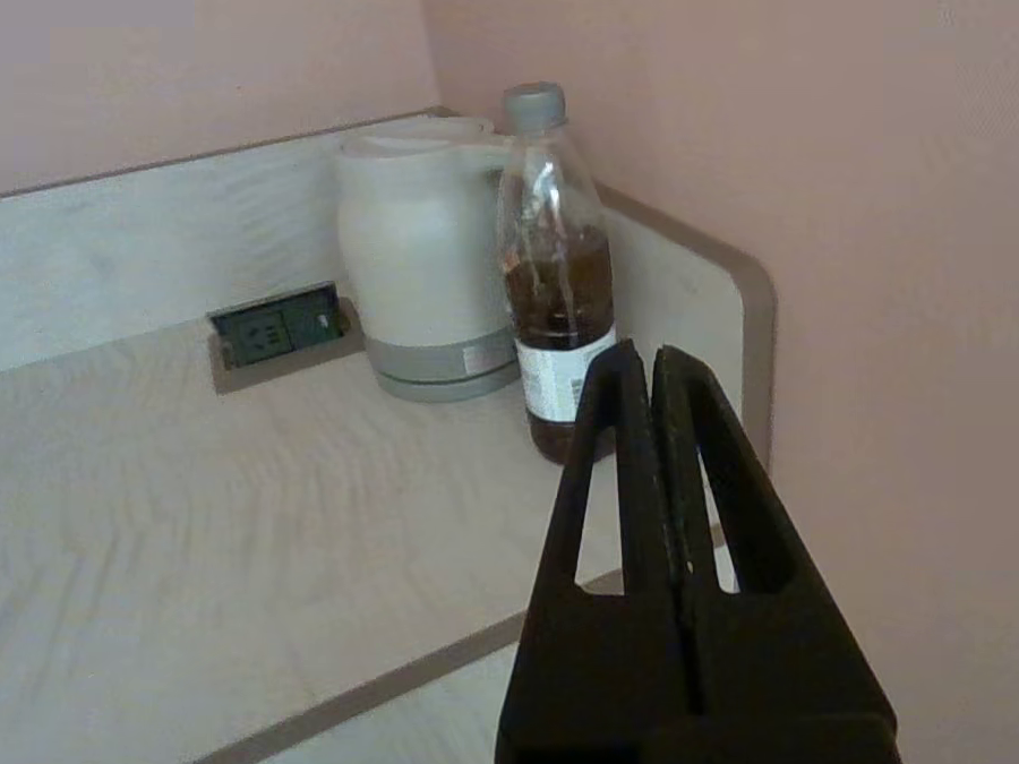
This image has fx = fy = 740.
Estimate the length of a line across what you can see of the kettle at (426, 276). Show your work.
Real span ≈ 20.3 cm
Opposite edges: (419, 116), (432, 401)
Span in the image = √((432 − 419)² + (401 − 116)²) = 285 px
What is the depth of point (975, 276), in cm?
26.6
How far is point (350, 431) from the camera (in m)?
0.535
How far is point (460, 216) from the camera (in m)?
0.488
